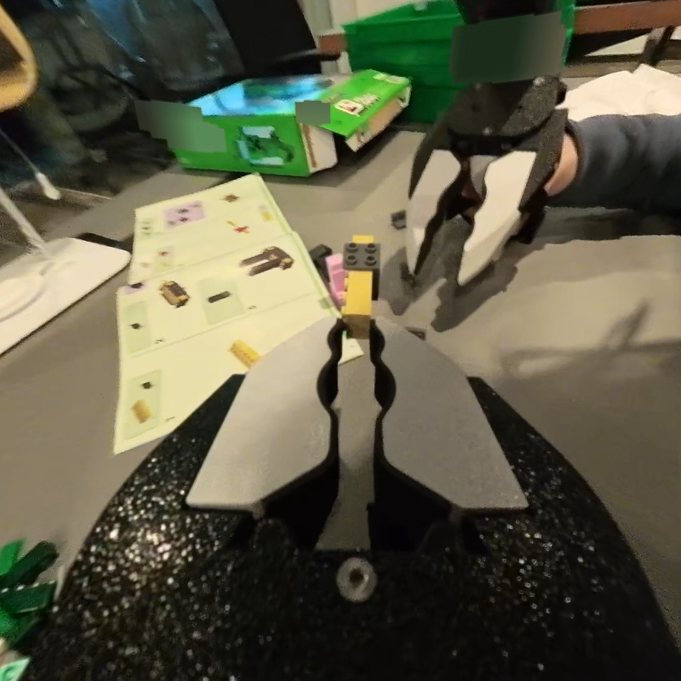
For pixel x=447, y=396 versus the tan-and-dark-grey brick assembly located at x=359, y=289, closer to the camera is pixel x=447, y=396.
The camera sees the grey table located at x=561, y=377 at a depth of 20.7cm.
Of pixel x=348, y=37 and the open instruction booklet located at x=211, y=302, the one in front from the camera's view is the open instruction booklet located at x=211, y=302.
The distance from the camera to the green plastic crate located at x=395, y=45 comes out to 51.0cm.
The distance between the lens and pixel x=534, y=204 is 21.4cm.
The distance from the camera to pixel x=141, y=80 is 327.8cm.
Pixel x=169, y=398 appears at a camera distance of 24.9cm.
